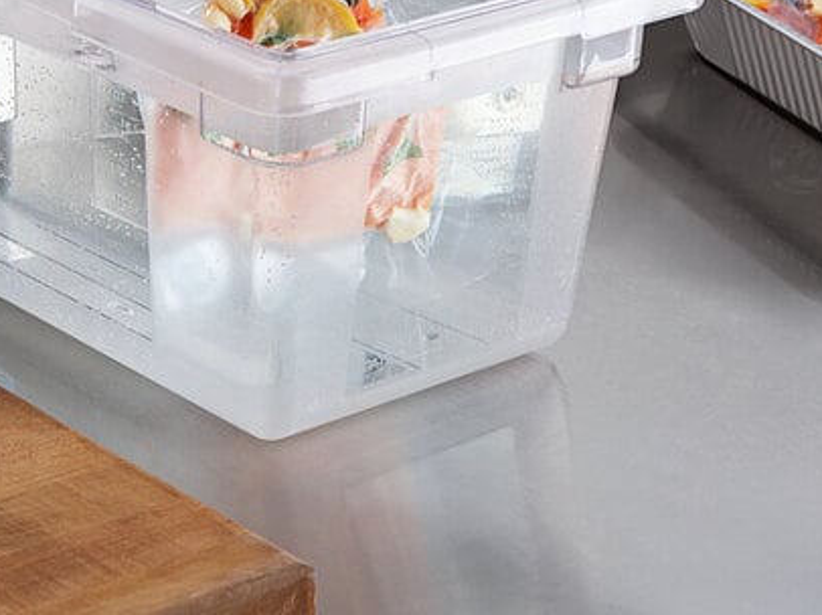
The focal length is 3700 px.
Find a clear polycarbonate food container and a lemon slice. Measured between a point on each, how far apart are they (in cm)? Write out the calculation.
Clear polycarbonate food container: at (229, 130), depth ≈ 193.5 cm
Lemon slice: at (302, 19), depth ≈ 206.5 cm
Offset in the image plane ≈ 7.1 cm
Depth offset = 206.5 - 193.5 = 13.0 cm
Straight-line distance = sqrt(offset in the image plane^2 + depth offset^2) = sqrt(7.1^2 + 13.0^2) = 14.8 cm
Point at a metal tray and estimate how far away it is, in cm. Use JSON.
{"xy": [770, 41], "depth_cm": 242.3}
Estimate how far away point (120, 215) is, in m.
2.053
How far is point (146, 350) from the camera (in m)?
2.056
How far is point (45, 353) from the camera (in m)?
2.108
